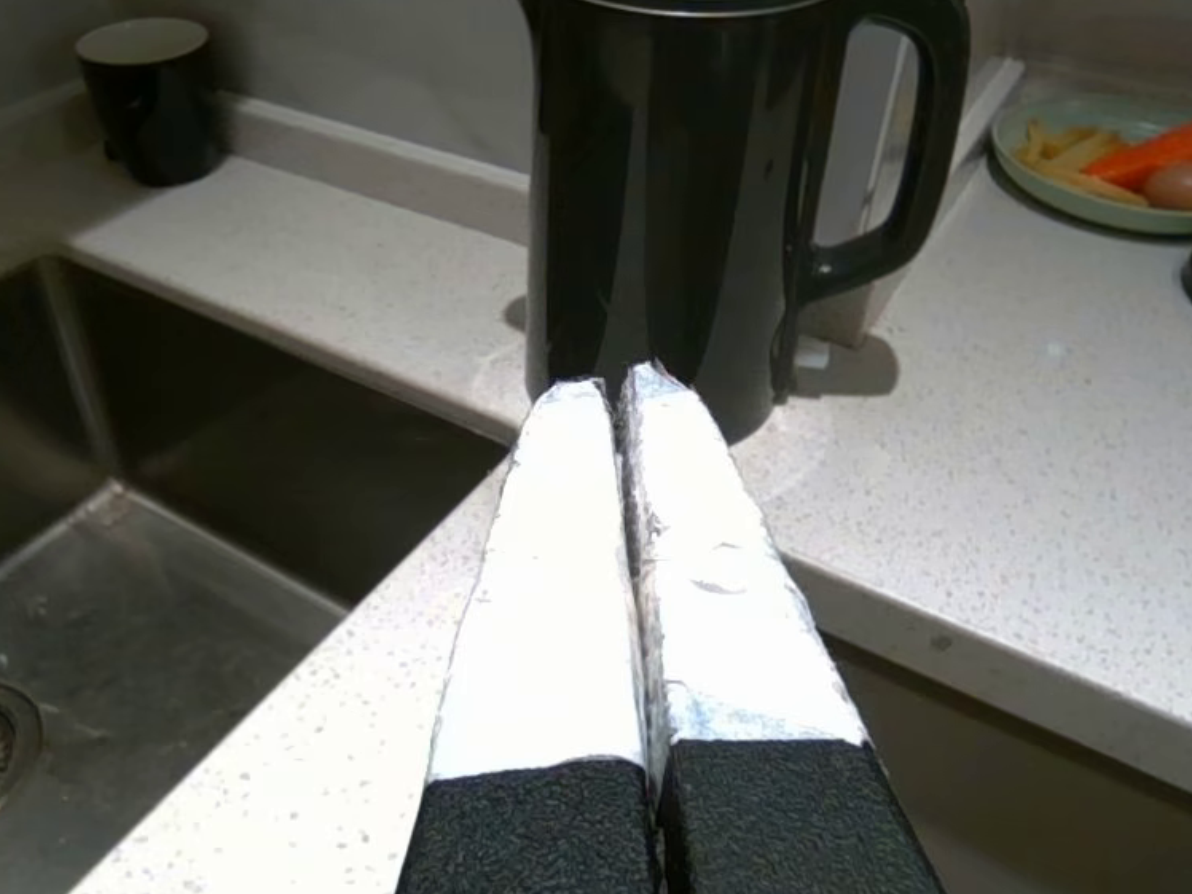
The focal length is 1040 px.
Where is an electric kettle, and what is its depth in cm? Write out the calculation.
Position in the image: (678, 150)
Edge pixels: (529, 185), (950, 160)
Apparent span = √((950 − 529)² + (185 − 160)²) = 422 px
True span ≈ 19.2 cm
Depth = focal length × true span / apparent span = 1040 × 19.2 / 422 = 47.3 cm
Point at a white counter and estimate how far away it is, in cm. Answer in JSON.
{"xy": [1092, 485], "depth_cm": 51.7}
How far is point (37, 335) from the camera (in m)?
0.722
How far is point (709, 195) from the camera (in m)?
0.446
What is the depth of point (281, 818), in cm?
37.2
